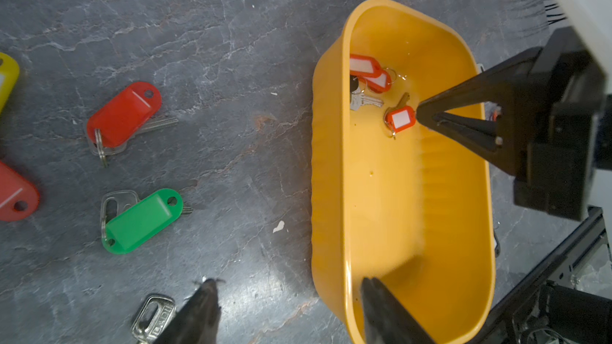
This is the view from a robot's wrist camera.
**pointing at the red-tagged key located at <120, 117>: required horizontal and vertical move
Answer in inches.**
Left: 4.3 in / up: 1.3 in

**From the tips of the fingers, how far forward along the approach axis is the red-tagged key located at <120, 117>? Answer in inches.**
Approx. 3.4 in

